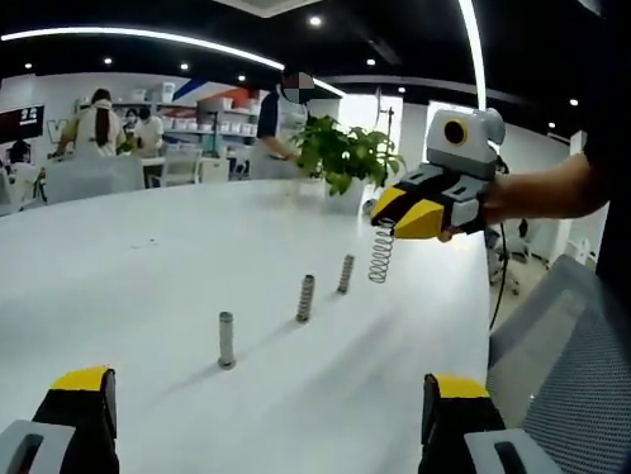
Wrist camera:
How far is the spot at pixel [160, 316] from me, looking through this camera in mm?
Looks like 261 millimeters.
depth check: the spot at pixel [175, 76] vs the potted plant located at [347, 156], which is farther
The farther one is the spot at pixel [175, 76].
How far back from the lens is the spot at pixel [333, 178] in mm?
Around 881 millimeters.
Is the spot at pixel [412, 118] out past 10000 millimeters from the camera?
Nope.
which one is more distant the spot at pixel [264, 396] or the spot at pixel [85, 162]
the spot at pixel [85, 162]
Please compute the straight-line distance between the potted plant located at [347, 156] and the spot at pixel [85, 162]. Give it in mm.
Approximately 1061 millimeters.
